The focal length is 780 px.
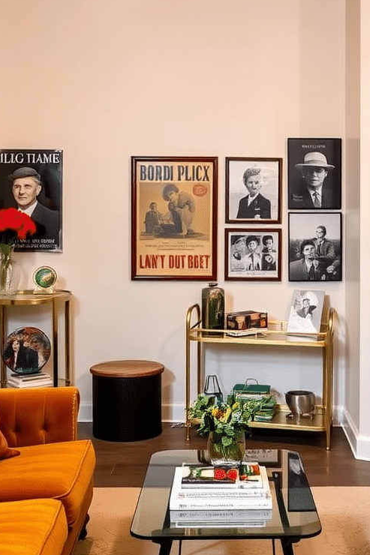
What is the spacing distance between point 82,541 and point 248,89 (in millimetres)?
3197

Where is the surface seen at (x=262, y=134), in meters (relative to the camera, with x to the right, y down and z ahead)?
(0.54, -0.99, 5.37)

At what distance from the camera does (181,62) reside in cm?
538

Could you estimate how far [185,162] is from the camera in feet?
17.7

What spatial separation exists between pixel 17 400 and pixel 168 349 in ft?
6.83

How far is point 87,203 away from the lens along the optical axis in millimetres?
5487

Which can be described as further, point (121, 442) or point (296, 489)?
point (121, 442)

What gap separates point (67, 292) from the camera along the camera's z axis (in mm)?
5487

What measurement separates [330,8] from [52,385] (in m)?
3.16

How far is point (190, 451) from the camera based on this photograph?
11.4 ft

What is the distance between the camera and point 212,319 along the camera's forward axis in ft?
17.1

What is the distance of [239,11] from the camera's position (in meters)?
5.32

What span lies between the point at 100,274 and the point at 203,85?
59.1 inches

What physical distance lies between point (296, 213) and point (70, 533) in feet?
9.93

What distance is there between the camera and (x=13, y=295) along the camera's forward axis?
16.9 feet

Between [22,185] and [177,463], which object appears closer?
[177,463]

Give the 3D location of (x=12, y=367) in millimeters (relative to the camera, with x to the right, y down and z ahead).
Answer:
(-1156, 607, 5360)

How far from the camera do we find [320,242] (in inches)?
211

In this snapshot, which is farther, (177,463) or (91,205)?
(91,205)

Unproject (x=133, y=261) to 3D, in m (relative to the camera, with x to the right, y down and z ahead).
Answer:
(-0.35, -0.11, 5.47)

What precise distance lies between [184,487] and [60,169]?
318cm
